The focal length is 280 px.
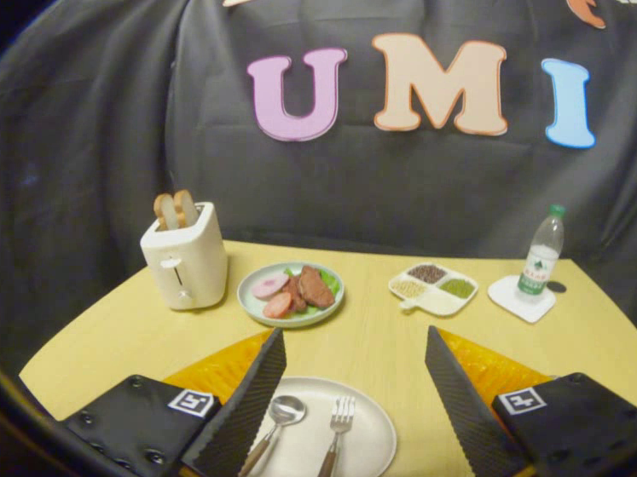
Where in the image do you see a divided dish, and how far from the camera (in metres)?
(433,290), 0.510 metres

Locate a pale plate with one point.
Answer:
(367, 444)

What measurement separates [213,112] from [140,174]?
358 millimetres

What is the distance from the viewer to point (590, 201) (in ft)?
1.645

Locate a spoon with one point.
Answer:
(271, 432)

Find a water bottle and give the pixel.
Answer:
(541, 255)

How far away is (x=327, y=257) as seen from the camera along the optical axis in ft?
2.281

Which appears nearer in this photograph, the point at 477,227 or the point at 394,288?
the point at 394,288

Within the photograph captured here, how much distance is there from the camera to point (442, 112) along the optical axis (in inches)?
22.51

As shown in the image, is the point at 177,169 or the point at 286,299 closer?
the point at 286,299

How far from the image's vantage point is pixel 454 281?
52.8cm

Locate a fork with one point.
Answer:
[332,449]

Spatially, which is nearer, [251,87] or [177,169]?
[251,87]

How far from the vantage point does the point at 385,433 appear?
24.0 centimetres

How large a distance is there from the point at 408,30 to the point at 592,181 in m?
0.697

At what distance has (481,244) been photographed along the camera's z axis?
0.687m

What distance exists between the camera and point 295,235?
2.848 ft

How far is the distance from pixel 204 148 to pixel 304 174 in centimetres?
36.8

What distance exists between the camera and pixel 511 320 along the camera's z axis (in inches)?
15.65

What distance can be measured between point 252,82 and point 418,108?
475mm

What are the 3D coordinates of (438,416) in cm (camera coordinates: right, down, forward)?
(13.7, 25.9, 25.7)

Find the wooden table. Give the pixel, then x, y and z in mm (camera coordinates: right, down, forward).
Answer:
(373, 341), at (81, 190, 411)

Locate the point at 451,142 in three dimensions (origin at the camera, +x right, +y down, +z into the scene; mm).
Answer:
(324, -275, 599)
